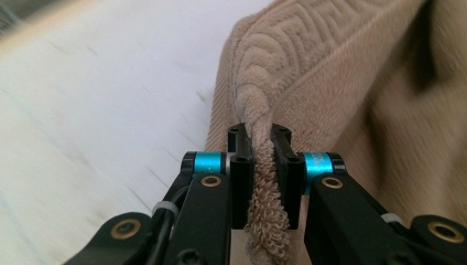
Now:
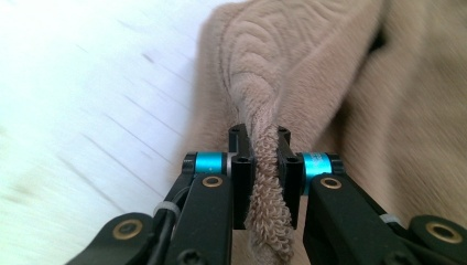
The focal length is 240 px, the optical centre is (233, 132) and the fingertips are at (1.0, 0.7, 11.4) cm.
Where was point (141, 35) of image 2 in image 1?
[196, 75]
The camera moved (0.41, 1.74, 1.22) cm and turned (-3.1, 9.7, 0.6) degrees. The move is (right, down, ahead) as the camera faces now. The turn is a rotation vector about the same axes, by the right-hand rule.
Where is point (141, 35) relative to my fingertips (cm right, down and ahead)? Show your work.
Match in image 1: (196, 75)
Lens distortion: small
Corrected for the turn = (196, 75) rotated by (3.1, -9.7, -0.6) degrees = (151, 59)
Parallax in y = 59 − 35 = 24 px
Pixels from centre = 59 − 132 = -73 px
Depth = (focal length × move down − pixels from centre × move ahead) ÷ parallax = (240 × 1.74 − (-73) × 1.22) ÷ 24 = (417.6 − (-89.06)) ÷ 24 = 506.66 ÷ 24 = 21.1 cm
Right of the camera = (x − centre x) × depth ÷ focal length = (141 − 233) × 21.1 ÷ 240 = -8.1 cm
Down from the camera = (y − centre y) × depth ÷ focal length = (35 − 132) × 21.1 ÷ 240 = -8.5 cm
From the fingertips = (right, down, depth) − fingertips = (-8.1, -8.5, 21.1) − (1.0, 0.7, 11.4) = (-9.1, -9.2, 9.7) cm
Between the fingers? no
